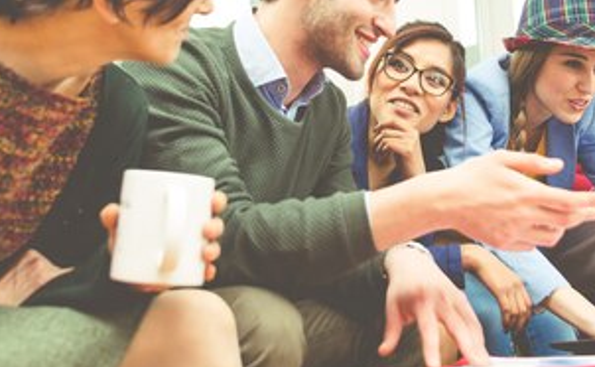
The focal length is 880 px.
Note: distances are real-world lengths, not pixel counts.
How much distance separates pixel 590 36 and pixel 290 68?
2.80 ft

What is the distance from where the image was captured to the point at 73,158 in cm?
111

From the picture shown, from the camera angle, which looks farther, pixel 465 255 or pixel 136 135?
pixel 465 255

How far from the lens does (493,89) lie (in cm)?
212

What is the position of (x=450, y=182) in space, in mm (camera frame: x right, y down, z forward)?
(188, -1, 1071)

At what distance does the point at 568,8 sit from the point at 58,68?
1417 mm

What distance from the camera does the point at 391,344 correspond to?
50.8 inches

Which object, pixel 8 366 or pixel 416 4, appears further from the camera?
pixel 416 4

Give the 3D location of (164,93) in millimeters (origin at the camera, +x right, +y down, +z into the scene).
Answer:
(-192, -131, 1312)

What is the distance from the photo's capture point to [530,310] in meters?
1.74

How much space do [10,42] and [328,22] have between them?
0.75 metres

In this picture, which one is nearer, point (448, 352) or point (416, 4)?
point (448, 352)

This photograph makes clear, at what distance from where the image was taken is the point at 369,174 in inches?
73.8

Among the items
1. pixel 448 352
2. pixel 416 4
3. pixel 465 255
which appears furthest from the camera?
pixel 416 4

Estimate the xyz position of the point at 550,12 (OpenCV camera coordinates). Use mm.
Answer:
(616, -416, 2085)

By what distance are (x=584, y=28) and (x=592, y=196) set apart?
1.19 meters

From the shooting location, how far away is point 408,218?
43.1 inches

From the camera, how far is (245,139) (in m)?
1.43

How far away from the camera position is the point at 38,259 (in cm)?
114

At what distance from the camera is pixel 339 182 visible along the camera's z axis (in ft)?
5.26

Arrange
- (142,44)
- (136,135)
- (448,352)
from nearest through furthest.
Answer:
(142,44) < (136,135) < (448,352)

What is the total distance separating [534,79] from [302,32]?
79 cm

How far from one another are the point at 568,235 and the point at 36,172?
1.47m
